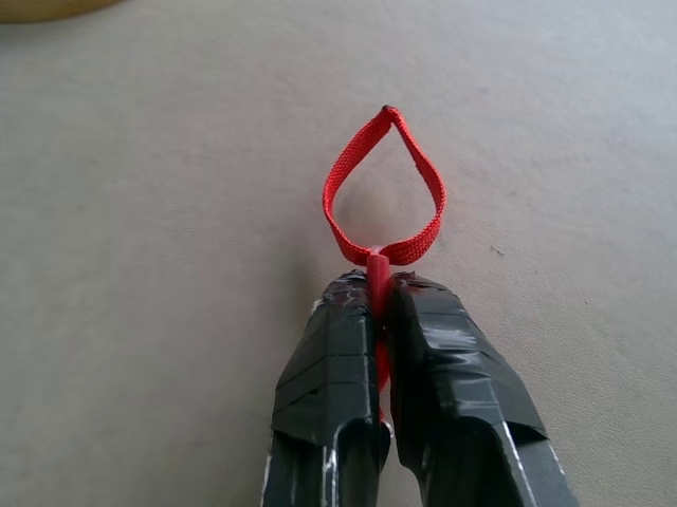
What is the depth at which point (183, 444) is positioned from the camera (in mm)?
93

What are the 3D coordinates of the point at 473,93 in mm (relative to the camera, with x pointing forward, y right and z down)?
(150, 51, -59)

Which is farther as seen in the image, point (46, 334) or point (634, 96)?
point (634, 96)

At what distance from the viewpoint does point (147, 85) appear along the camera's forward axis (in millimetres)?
148

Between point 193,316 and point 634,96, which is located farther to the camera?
point 634,96

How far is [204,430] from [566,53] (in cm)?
18.3

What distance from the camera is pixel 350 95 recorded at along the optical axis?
148 millimetres

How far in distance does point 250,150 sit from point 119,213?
0.045 metres

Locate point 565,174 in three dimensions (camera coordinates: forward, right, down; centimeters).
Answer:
(13.6, 7.7, -2.6)

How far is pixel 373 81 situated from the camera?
151 mm

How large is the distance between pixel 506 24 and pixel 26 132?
0.185 m

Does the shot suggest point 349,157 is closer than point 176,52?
Yes

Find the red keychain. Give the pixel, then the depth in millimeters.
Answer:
(413,249), 104 millimeters

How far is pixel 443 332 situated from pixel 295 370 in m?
0.025

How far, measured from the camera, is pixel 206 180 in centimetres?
13.0

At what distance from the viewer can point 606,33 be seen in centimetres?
16.7

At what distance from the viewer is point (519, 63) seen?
158 mm

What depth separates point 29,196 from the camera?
0.128 m
